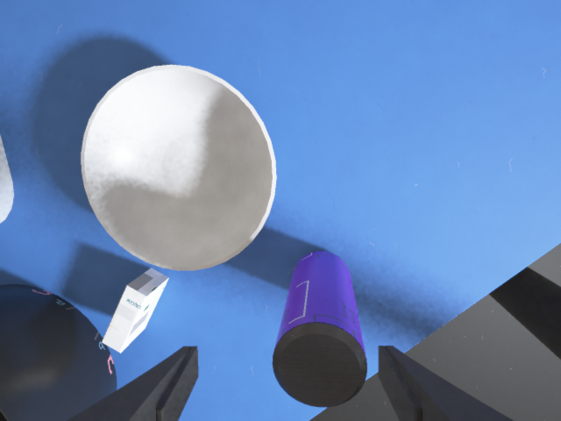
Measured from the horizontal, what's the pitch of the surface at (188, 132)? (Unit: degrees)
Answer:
4°
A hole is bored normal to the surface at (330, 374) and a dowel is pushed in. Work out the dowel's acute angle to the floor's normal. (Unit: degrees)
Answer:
0°
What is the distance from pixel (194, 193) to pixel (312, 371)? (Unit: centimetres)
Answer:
19 cm
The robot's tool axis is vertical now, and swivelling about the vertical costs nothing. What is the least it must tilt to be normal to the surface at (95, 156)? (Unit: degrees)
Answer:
67°
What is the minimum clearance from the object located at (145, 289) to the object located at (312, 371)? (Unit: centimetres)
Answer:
13 cm
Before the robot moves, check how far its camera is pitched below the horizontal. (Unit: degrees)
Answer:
77°
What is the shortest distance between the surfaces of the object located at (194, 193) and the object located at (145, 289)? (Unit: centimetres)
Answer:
3 cm
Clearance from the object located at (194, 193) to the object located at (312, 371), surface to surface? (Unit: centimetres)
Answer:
5 cm
